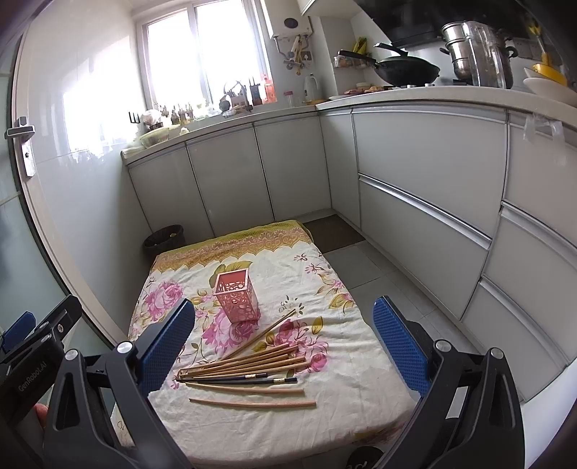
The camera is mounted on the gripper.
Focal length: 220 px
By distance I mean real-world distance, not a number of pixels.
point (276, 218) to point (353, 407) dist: 1.27 m
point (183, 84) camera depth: 1.43 m
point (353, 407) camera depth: 0.27 m
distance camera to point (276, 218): 1.47 m
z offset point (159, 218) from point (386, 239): 0.31 m
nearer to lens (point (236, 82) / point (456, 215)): Point (456, 215)
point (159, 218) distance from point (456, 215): 1.50 m
